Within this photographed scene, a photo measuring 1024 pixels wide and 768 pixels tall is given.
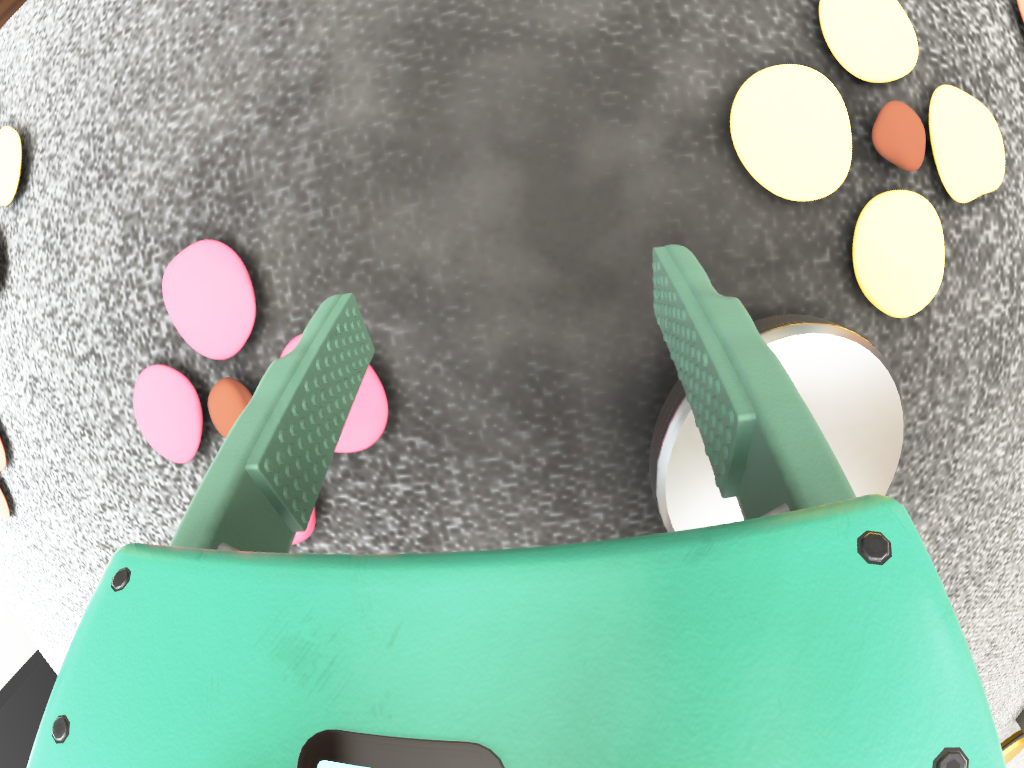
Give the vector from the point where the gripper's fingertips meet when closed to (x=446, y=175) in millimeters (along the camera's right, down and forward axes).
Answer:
(-22, -52, 30)

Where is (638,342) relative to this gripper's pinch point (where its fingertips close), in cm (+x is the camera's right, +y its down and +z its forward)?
(5.2, 1.0, 4.5)

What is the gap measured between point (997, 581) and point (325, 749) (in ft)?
1.406

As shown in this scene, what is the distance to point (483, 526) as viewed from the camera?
0.222 meters

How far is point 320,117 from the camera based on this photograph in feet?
0.554

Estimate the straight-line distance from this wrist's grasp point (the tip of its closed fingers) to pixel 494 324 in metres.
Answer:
0.047

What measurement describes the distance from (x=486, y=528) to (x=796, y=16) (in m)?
0.264

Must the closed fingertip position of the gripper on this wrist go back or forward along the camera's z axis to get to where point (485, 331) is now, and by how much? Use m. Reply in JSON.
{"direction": "forward", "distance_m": 0.048}

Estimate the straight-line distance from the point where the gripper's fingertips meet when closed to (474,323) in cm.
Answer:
4.9

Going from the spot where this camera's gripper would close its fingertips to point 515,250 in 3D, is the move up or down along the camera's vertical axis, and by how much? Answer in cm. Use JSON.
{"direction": "up", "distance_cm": 2.4}

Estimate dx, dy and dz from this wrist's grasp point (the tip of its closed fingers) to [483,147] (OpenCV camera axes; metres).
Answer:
(-0.008, -0.062, 0.026)

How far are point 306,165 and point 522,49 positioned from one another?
9.7 centimetres

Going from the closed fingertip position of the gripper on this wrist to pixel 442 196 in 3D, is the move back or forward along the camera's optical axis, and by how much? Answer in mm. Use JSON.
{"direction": "forward", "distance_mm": 33}

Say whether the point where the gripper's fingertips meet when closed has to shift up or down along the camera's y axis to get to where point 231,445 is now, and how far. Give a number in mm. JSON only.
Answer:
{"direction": "down", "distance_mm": 39}

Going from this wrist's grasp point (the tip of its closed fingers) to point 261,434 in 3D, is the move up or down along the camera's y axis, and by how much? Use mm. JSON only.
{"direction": "down", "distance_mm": 37}

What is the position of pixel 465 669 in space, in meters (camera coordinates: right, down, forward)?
(-0.004, 0.026, 0.039)

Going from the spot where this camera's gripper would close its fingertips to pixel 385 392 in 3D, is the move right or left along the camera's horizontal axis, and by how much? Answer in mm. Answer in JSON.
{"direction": "left", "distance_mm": 51}

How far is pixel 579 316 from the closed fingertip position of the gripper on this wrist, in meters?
0.052

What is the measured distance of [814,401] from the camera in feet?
0.481

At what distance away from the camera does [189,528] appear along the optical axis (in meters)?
0.074
